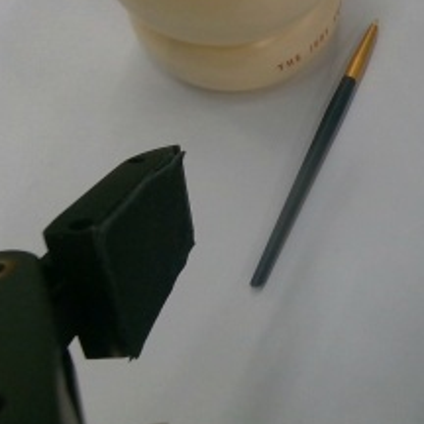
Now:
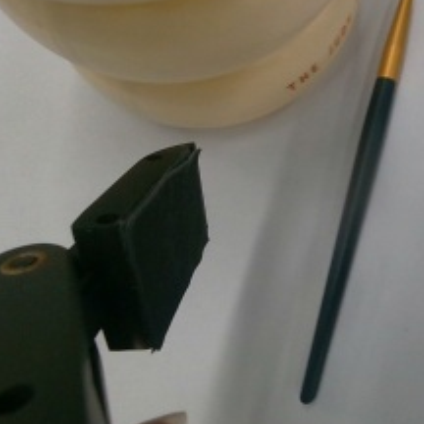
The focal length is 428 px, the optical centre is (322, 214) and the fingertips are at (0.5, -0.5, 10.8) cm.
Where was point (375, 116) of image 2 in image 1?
[333, 110]
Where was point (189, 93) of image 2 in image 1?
[210, 54]
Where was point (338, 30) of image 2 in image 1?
[318, 35]
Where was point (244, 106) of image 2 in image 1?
[246, 75]
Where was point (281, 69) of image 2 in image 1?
[275, 52]
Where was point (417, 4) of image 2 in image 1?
[380, 33]
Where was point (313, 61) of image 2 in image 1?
[297, 52]
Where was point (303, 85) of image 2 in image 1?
[289, 68]
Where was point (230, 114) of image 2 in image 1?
[236, 79]
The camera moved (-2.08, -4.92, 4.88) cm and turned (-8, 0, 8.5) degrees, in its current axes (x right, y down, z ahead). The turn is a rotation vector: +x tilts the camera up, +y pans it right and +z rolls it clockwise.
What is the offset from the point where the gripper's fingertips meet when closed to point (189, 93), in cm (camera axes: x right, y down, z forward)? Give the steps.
Same point in image 1: (210, 54)
Lens distortion: small
Corrected for the turn = (210, 54) rotated by (8, 0, -8.5) degrees = (175, 2)
Shift in y = 2 - 93 = -91 px
Pixels from centre = 2 - 214 = -212 px
Depth = (focal length * move down - pixels from centre * move ahead) / shift = (428 * (-4.92) - (-212) * 4.88) / (-91) = (-2105.76 - (-1034.56)) / (-91) = -1071.2 / (-91) = 11.8 cm
Right of the camera = (x - centre x) * depth / focal length = (189 - 322) * 11.8 / 428 = -3.7 cm
Down from the camera = (y - centre y) * depth / focal length = (93 - 214) * 11.8 / 428 = -3.3 cm
Offset = (right, down, depth) - fingertips = (-3.7, -3.3, 11.8) - (0.5, -0.5, 10.8) = (-4.2, -2.8, 1.0) cm
Between the fingers? no
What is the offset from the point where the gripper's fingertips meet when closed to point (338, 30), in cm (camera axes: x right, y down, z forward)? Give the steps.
Same point in image 1: (318, 35)
Lens distortion: small
Corrected for the turn = (318, 35) rotated by (8, 0, -8.5) degrees = (285, -37)
Shift in y = -37 - 30 = -67 px
Pixels from centre = -37 - 214 = -251 px
Depth = (focal length * move down - pixels from centre * move ahead) / shift = (428 * (-4.92) - (-251) * 4.88) / (-67) = (-2105.76 - (-1224.88)) / (-67) = -880.88 / (-67) = 13.1 cm
Right of the camera = (x - centre x) * depth / focal length = (338 - 322) * 13.1 / 428 = 0.5 cm
Down from the camera = (y - centre y) * depth / focal length = (30 - 214) * 13.1 / 428 = -5.6 cm
Offset = (right, down, depth) - fingertips = (0.5, -5.6, 13.1) - (0.5, -0.5, 10.8) = (0.0, -5.1, 2.3) cm
Between the fingers? no
